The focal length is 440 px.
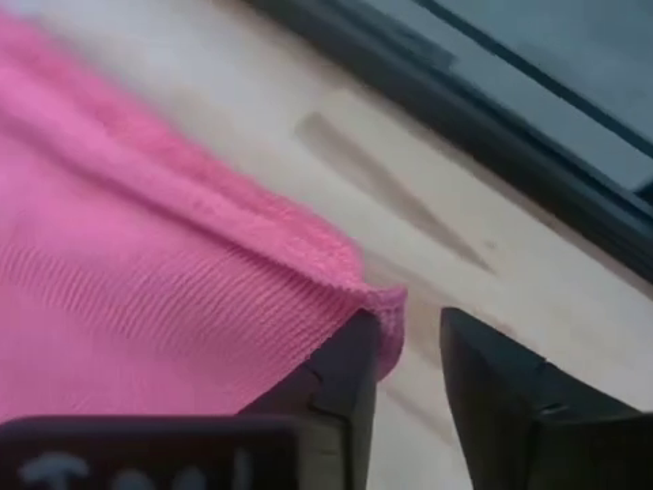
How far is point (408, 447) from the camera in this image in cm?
14.2

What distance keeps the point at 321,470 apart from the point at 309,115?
173mm

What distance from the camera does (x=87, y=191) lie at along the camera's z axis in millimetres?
152

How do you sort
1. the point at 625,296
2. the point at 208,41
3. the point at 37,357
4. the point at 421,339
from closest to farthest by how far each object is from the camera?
the point at 37,357
the point at 421,339
the point at 625,296
the point at 208,41

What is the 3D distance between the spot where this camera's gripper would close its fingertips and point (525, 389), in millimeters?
46

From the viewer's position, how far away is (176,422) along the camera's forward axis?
0.117ft

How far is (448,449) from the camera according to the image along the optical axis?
0.469 ft

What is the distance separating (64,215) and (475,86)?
17.1 cm

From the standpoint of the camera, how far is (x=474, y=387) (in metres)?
0.079

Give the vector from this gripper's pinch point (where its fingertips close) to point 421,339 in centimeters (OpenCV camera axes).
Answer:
(1.4, 1.6, 5.1)

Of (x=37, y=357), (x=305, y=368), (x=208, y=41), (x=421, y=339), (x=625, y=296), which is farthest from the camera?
(x=208, y=41)

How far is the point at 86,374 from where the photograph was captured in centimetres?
13.0

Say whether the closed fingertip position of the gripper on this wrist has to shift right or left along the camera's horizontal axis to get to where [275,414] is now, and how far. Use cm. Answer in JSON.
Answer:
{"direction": "left", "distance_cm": 2.8}

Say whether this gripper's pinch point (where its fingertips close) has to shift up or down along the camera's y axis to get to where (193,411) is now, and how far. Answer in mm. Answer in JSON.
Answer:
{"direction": "down", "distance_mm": 29}

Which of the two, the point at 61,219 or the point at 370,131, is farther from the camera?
the point at 370,131

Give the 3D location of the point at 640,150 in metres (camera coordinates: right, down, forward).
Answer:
(1.137, -0.344, 1.481)

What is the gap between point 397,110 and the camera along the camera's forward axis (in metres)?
0.206

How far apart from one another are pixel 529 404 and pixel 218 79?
183 millimetres

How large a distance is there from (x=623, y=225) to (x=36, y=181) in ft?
0.743

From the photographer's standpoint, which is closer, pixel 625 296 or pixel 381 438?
pixel 381 438

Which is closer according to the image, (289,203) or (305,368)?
(305,368)

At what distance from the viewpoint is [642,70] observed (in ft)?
5.553

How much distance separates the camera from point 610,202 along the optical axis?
0.595ft

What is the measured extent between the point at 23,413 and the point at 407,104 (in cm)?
18.1

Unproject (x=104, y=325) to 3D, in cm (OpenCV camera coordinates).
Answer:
(-6.5, 2.4, 13.4)

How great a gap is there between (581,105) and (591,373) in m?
1.704

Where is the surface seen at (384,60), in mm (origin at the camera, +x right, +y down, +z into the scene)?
(27, -84, 198)
